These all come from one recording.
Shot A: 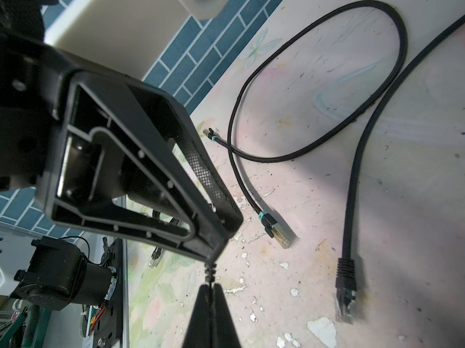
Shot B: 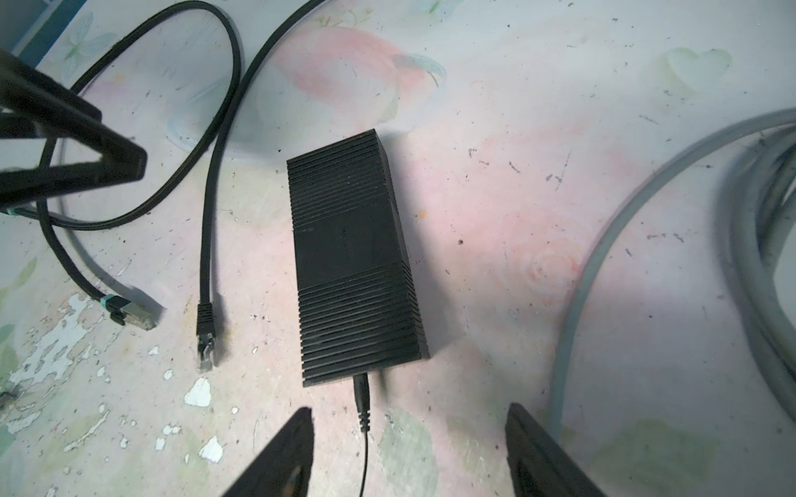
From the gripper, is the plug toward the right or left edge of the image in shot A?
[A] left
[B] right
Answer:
[B]
